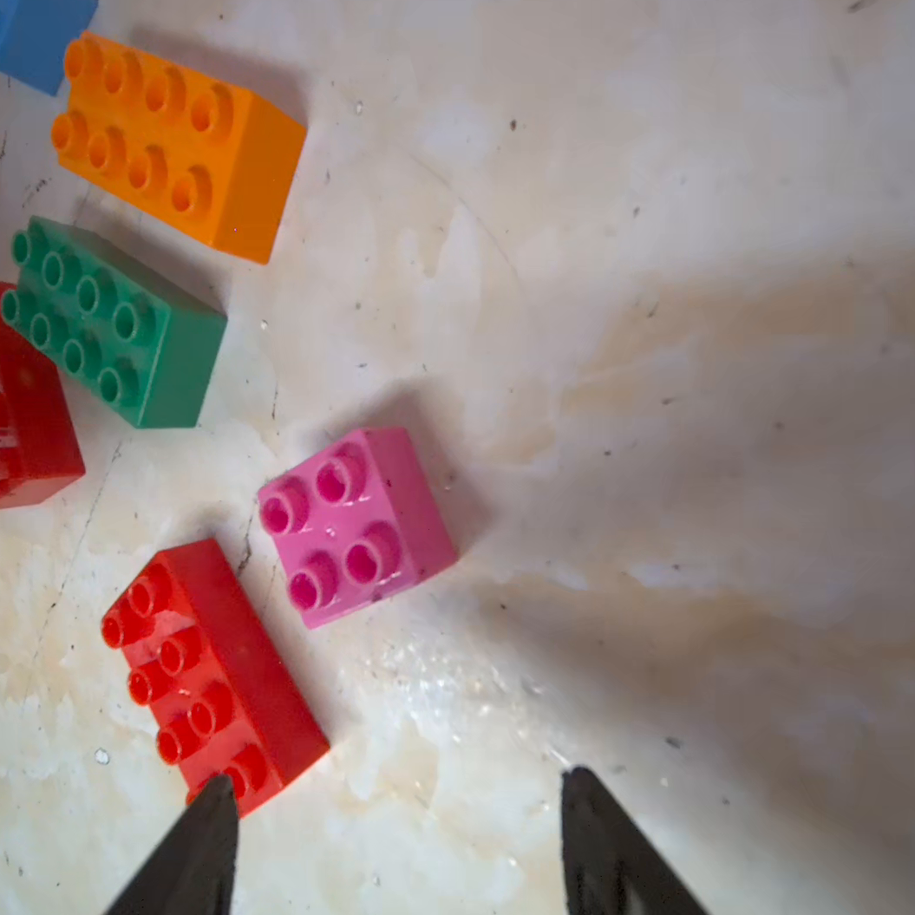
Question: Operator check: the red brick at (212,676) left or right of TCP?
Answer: Left

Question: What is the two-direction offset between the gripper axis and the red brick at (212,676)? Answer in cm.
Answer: 4.6 cm left and 2.0 cm down

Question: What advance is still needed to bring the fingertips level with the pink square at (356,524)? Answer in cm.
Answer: 4.3 cm

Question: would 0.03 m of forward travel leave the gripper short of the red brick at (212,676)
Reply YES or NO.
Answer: YES

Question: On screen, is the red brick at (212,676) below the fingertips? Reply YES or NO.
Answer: NO

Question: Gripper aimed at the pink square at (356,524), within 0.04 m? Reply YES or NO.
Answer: YES

